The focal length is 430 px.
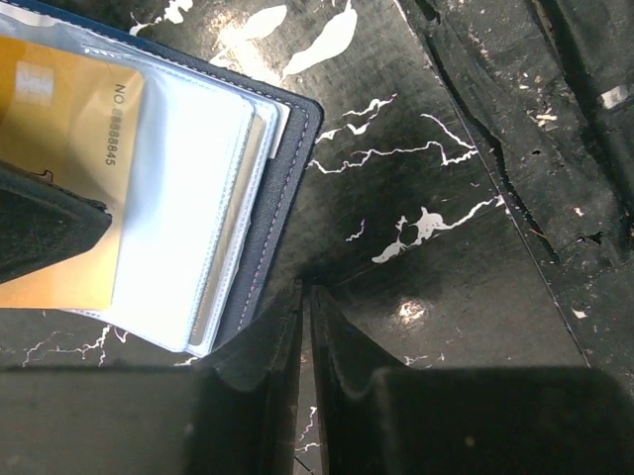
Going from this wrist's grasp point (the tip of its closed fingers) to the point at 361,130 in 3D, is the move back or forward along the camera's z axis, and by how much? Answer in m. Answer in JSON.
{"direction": "back", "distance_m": 0.019}

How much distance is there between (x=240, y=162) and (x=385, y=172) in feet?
0.148

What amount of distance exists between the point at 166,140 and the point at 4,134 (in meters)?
0.043

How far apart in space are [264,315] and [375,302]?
52 mm

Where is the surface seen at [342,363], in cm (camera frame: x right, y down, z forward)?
(0.5, 2.3, 7.8)

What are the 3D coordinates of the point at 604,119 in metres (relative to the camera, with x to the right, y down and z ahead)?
(0.084, -0.035, 0.125)

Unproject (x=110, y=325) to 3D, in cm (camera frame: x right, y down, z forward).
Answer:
(-8.2, 3.5, 16.9)

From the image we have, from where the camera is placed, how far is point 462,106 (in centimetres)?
12.8

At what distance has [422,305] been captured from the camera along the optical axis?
0.485 feet

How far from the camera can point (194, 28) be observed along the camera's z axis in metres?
0.126

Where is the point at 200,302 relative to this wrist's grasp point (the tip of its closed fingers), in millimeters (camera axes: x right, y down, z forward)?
(-37, 4, 2)

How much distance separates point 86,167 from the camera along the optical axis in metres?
0.129

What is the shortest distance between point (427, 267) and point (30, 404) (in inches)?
4.95

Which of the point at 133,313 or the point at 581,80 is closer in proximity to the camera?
the point at 581,80

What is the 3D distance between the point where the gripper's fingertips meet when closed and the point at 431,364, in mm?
54

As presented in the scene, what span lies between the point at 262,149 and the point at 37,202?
62mm

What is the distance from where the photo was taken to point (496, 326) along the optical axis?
147mm

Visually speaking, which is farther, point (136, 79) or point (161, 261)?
point (161, 261)

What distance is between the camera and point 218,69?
129 mm

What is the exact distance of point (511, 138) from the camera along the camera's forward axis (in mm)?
130

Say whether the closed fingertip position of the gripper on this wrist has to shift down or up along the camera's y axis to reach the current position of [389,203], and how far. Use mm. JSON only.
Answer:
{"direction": "up", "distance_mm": 30}

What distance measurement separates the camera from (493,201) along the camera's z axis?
0.133 meters

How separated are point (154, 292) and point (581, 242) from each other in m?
0.144

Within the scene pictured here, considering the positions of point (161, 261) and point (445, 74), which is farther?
point (161, 261)

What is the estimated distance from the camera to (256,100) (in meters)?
0.126
